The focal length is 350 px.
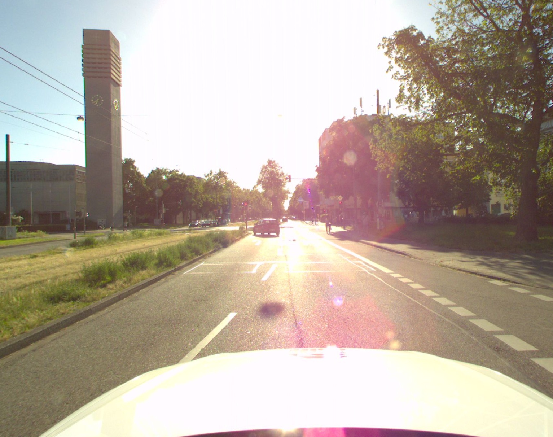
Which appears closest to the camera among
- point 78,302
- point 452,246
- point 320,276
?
point 78,302

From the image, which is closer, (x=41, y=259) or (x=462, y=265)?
(x=462, y=265)

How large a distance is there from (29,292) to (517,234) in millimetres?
17076

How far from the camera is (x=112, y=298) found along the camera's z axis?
22.4ft

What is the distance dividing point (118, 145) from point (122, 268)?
77402mm

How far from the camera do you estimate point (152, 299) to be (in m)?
6.79

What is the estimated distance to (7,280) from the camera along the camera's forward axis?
893 cm

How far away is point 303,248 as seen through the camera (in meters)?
17.4

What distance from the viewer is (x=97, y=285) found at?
730 centimetres

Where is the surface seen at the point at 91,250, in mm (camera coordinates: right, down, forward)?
(-8917, 1516, 18172)

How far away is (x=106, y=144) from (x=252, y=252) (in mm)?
68760

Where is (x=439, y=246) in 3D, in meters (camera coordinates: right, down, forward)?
(7.06, 1.19, 14.44)

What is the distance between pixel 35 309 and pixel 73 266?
20.4ft

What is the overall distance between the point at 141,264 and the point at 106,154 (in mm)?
72233

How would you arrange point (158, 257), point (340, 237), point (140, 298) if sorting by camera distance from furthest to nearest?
1. point (340, 237)
2. point (158, 257)
3. point (140, 298)

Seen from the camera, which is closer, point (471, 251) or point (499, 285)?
point (499, 285)

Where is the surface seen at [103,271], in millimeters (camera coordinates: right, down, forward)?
(-4079, 1260, 8888)

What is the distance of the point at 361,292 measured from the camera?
21.8ft

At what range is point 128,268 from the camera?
374 inches

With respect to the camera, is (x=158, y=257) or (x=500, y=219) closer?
(x=158, y=257)

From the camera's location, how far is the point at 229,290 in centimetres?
730

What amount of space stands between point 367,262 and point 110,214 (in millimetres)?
72516

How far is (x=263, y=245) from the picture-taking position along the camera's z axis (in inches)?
752
